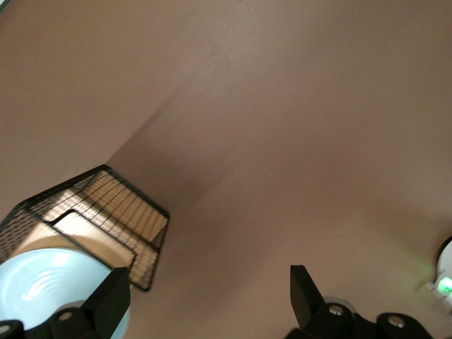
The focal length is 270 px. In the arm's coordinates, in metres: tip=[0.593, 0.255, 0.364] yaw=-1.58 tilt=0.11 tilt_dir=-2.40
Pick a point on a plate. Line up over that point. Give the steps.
Plate: at (41, 280)
Going straight down, the gripper lands at: (205, 164)
Offset right in the image ≈ -0.222 m
Offset up in the image ≈ -0.120 m
Image right, in the arm's axes = (cos(yaw), sin(yaw)) = (cos(-1.58), sin(-1.58)) = (-0.009, -1.000)
Image up, in the arm's axes = (-sin(yaw), cos(yaw)) = (1.000, -0.009)
Move = offset right · image right + offset up · image up = -0.222 · (-0.009, -1.000) + (-0.120) · (1.000, -0.009) = (-0.118, 0.223) m
Target = tip + move = (0.593, 0.255) + (-0.118, 0.223) = (0.475, 0.478) m
Length of the move = √((-0.118)² + 0.223²) = 0.252 m
Lined up before the move (within 0.02 m)? 0.252 ≥ 0.02, so no
